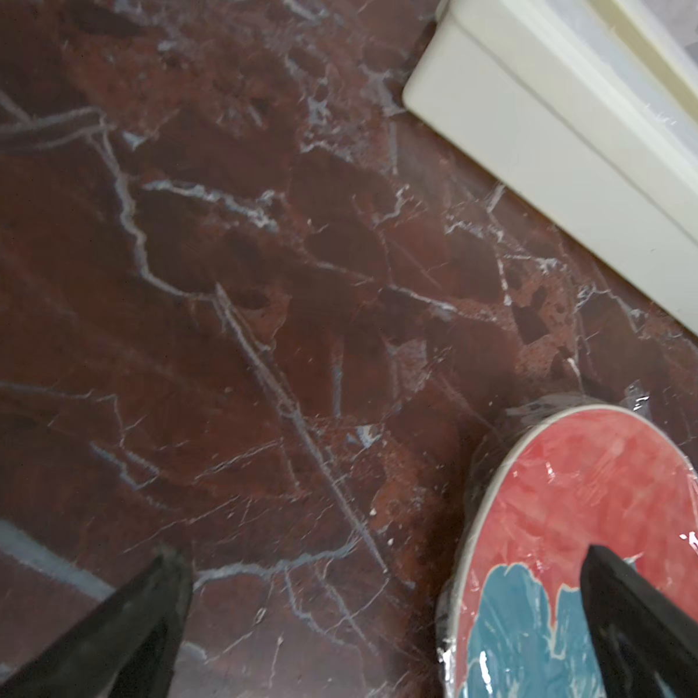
forward TCP travel left to the plastic wrap at (578, 476):
101mm
required lateral move for the plastic wrap at (578, 476):
right
